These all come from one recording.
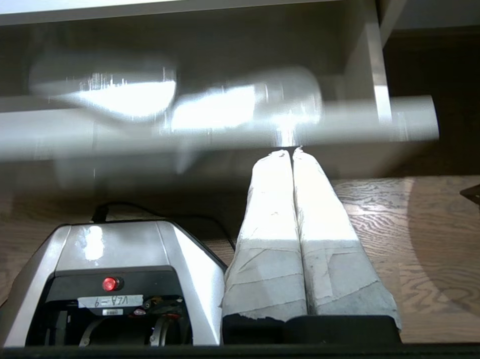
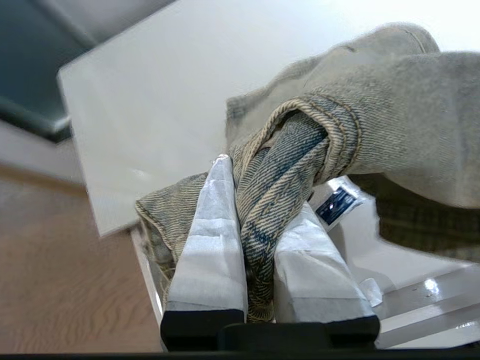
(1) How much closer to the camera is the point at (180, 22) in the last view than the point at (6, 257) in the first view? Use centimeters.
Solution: 38.6 cm
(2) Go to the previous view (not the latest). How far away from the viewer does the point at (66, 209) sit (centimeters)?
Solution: approximately 96.6 cm
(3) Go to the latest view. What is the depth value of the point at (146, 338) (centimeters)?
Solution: approximately 106.0 cm
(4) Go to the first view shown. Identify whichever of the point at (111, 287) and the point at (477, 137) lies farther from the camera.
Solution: the point at (477, 137)
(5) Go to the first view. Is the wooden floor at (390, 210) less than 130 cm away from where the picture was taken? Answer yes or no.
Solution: yes
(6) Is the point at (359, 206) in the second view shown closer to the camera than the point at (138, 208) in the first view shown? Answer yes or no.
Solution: yes
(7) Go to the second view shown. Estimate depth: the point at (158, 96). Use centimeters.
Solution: approximately 54.6 cm
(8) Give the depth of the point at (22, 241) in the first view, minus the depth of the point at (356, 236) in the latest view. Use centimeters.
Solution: 33.3 cm
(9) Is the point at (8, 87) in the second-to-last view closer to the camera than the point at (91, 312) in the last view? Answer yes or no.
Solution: yes
